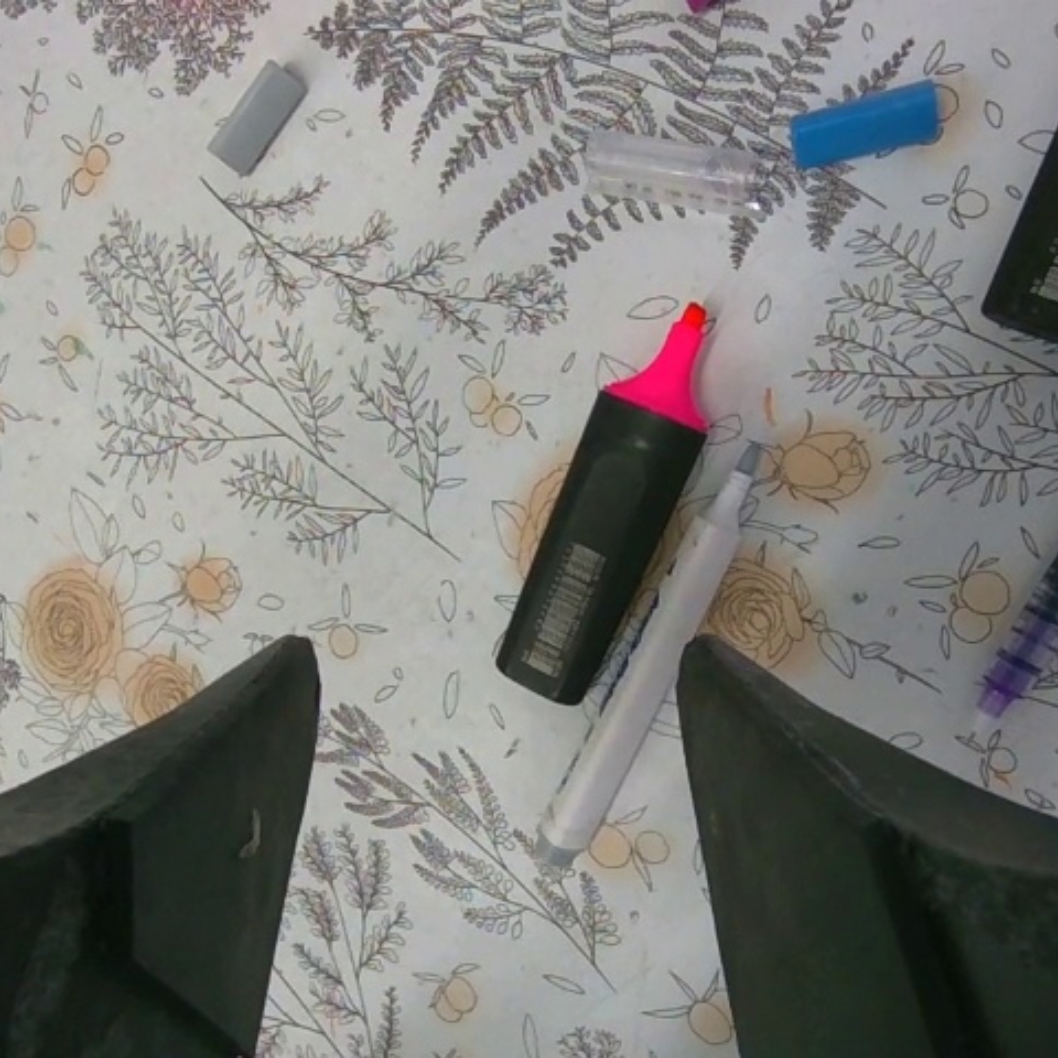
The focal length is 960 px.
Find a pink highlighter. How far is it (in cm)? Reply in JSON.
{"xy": [644, 430], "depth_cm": 21.8}
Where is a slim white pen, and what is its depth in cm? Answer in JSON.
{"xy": [578, 810], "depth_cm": 22.9}
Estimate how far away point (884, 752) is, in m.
0.097
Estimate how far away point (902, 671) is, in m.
0.214
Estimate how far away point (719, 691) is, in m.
0.120
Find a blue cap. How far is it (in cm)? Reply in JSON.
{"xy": [891, 120], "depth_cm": 20.7}
